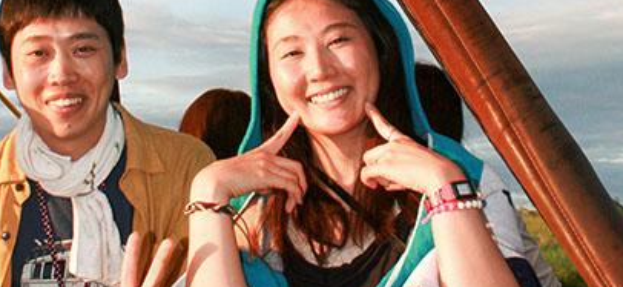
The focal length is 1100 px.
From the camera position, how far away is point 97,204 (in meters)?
1.98

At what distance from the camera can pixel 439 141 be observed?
1.78 metres

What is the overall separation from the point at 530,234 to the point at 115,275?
72 centimetres

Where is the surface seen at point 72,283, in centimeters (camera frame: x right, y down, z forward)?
(-42, 25, 193)

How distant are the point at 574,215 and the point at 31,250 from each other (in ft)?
3.11

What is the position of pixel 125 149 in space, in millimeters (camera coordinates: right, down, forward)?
(-353, 12, 2072)

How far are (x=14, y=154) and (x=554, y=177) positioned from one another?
0.97 metres

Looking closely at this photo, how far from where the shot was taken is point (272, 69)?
180 centimetres

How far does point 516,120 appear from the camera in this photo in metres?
1.71

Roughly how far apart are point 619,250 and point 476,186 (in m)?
0.23

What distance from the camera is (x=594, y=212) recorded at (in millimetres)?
1682

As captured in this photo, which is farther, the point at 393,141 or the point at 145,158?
the point at 145,158

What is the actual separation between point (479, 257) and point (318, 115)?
1.16 ft

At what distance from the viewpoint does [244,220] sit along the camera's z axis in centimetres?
181

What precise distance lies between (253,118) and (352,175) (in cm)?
19

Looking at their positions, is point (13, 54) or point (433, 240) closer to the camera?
point (433, 240)

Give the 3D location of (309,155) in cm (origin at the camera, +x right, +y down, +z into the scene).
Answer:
(0, 2, 186)

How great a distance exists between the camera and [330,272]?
1764 millimetres

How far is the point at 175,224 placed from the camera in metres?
2.03

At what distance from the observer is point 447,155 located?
174 cm
